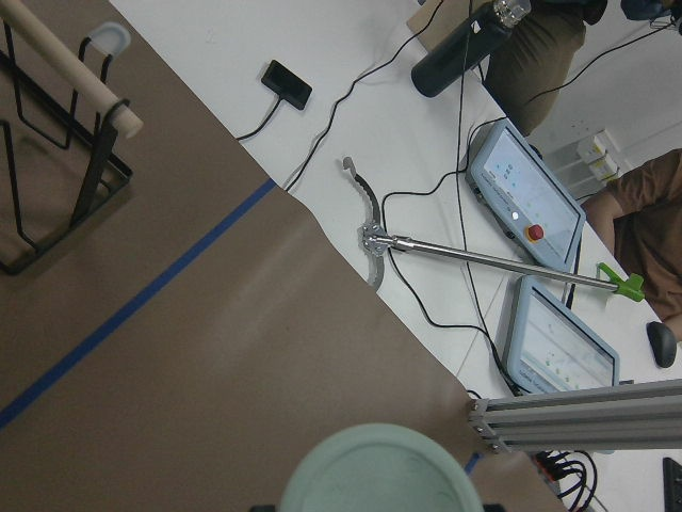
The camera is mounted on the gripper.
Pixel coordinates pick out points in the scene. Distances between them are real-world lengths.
direct distance point (313, 34)–point (194, 361) ... 60.3 cm
camera range to point (431, 413) ... 57.0 cm
depth to point (591, 355) ... 93.5 cm
point (67, 143) observed depth ... 42.7 cm
